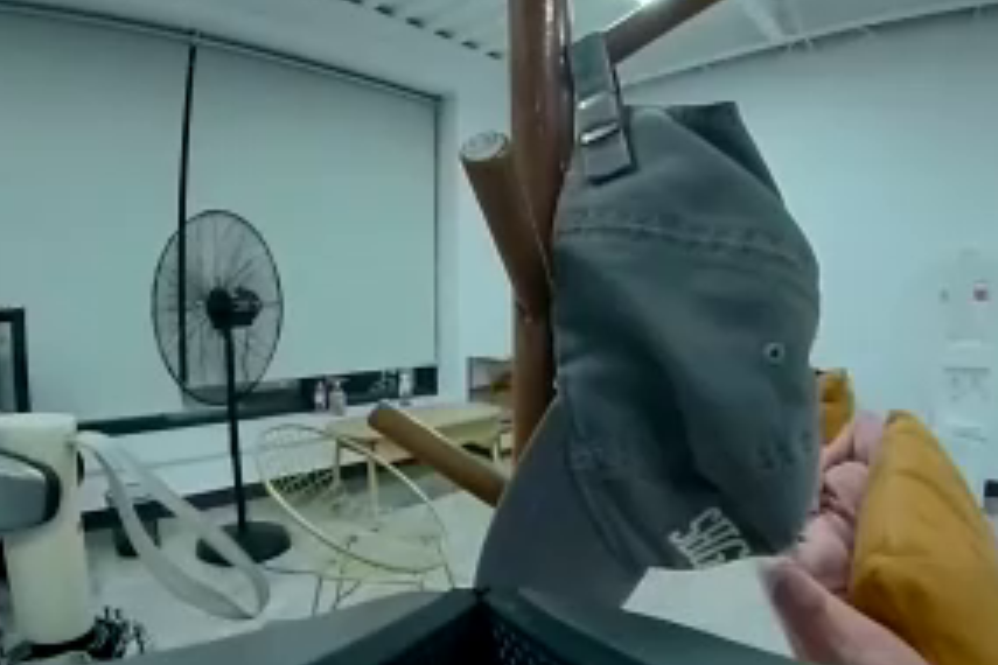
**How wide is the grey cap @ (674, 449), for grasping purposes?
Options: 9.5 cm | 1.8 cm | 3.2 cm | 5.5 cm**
9.5 cm

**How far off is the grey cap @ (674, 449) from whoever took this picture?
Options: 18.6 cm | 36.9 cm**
18.6 cm

